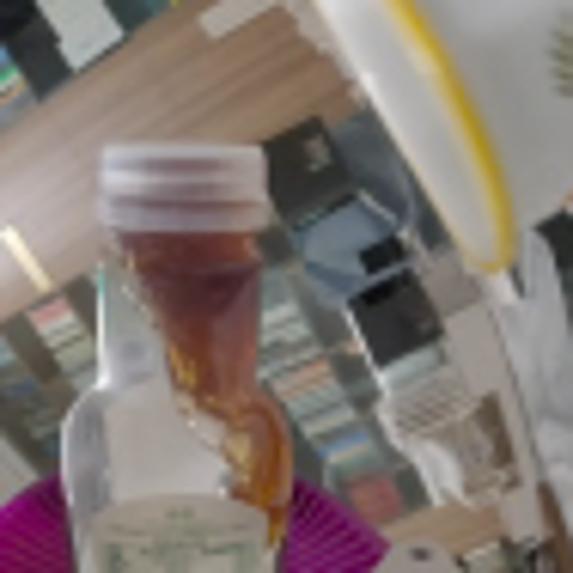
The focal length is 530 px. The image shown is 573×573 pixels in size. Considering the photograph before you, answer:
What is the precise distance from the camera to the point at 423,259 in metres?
0.585

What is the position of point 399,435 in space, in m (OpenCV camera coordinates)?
(0.208, 0.262, 0.911)

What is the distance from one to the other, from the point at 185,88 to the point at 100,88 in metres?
0.367

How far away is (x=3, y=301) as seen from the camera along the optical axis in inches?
97.21

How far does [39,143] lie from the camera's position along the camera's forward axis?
6.958ft

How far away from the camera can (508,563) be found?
3.432 m

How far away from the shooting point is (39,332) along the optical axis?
8.368 feet

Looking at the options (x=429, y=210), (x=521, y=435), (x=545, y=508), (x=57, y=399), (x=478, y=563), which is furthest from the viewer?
(x=478, y=563)

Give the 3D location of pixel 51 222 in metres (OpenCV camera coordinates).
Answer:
(-1.072, -0.295, 2.279)

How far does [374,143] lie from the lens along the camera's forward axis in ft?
1.980

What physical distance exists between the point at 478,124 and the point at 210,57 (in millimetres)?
2128

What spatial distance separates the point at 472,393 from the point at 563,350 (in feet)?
1.510

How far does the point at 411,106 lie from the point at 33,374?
2957 millimetres

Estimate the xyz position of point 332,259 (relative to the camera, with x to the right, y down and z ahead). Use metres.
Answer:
(0.054, -0.031, 0.621)

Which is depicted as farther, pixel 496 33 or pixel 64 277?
pixel 64 277

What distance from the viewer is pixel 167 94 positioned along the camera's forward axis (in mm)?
2040

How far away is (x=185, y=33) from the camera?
1936mm

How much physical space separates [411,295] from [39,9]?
2310 mm

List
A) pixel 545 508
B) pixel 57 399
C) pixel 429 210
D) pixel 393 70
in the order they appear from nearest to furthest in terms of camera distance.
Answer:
pixel 393 70, pixel 429 210, pixel 545 508, pixel 57 399

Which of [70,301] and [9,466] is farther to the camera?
[9,466]

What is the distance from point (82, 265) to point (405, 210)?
2.085 meters

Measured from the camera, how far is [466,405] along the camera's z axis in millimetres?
884

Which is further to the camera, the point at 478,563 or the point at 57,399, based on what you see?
the point at 478,563
